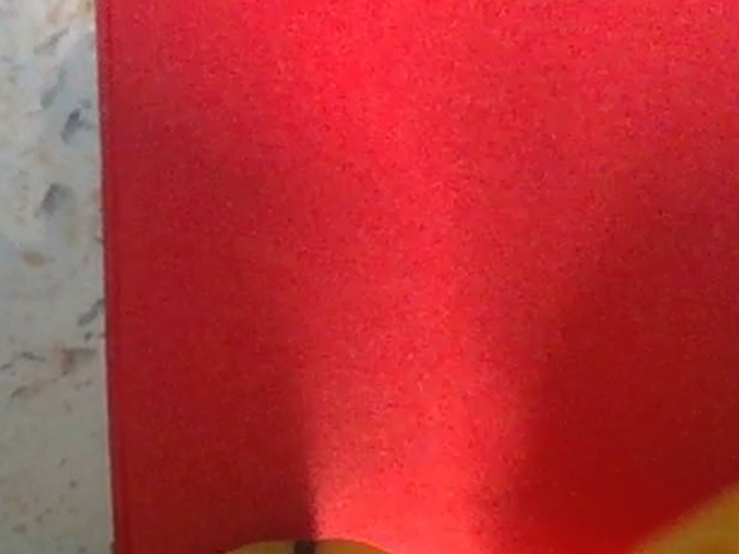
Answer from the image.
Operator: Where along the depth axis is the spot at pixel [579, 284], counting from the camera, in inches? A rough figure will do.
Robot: It's 4in away.
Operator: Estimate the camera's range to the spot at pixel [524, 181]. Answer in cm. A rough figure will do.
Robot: Depth: 9cm.
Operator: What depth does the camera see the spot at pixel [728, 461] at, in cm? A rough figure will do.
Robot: 13cm or so.
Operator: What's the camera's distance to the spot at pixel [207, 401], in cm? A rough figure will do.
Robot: Maybe 8cm.
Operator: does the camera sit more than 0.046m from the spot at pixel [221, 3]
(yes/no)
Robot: Yes.
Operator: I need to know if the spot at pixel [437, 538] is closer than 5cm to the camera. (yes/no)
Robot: No.
